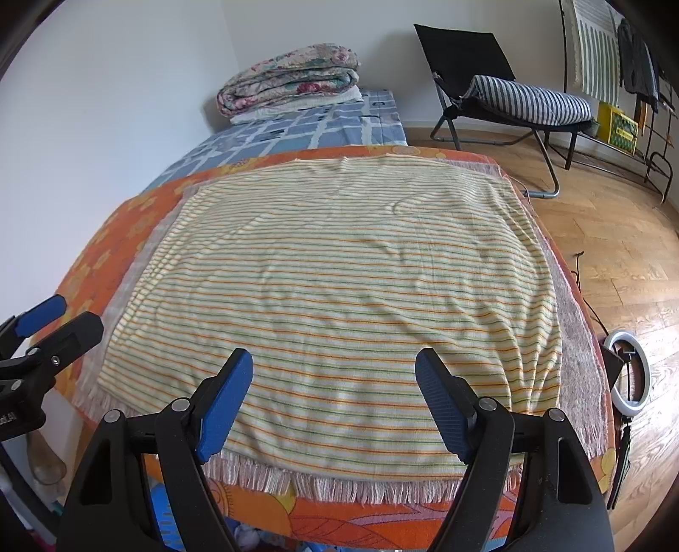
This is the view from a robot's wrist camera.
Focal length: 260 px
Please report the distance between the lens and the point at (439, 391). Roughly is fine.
8 cm.
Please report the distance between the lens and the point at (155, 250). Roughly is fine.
37 cm.
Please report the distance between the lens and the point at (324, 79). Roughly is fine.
96 cm.
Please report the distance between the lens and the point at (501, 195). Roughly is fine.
33 cm.
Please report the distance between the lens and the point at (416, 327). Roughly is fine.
21 cm.
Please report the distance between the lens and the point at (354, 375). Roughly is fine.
19 cm.
